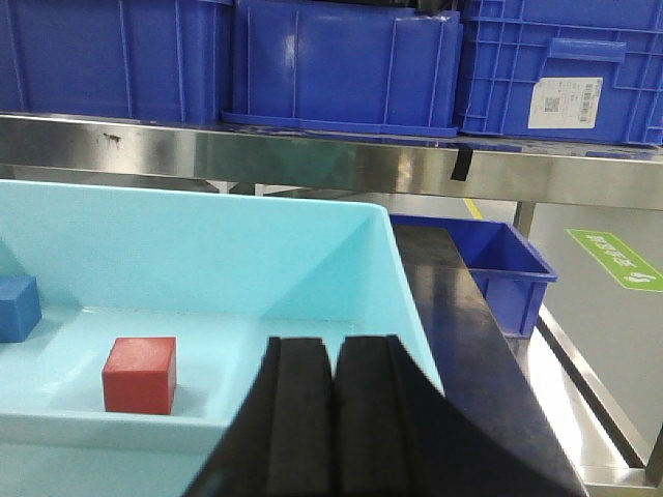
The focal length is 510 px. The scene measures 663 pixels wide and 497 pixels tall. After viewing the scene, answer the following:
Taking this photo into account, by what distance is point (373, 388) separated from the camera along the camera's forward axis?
91mm

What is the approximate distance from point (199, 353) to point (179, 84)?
40.4 centimetres

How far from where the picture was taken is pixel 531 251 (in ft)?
4.06

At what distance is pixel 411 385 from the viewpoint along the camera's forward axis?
9.1 cm

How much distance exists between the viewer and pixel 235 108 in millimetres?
761

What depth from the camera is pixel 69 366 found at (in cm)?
33.7

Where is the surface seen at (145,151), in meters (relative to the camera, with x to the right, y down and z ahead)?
(-0.215, -0.092, 0.597)

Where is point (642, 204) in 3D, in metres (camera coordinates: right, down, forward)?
(0.368, -0.032, 0.610)

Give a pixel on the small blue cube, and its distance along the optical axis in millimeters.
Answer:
[17, 308], 348 millimeters

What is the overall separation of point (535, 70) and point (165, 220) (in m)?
0.61

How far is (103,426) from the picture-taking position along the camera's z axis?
0.17 metres

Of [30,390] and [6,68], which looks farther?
[6,68]

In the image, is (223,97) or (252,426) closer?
(252,426)

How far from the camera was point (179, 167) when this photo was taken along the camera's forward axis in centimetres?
60.2

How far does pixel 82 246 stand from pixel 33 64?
14.78 inches

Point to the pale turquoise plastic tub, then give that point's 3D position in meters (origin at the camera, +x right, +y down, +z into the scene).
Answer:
(207,243), at (-0.093, 0.010, 0.386)

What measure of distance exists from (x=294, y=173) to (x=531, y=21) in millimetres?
415

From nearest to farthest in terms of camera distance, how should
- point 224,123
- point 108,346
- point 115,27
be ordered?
1. point 108,346
2. point 115,27
3. point 224,123

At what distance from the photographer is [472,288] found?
1.622ft
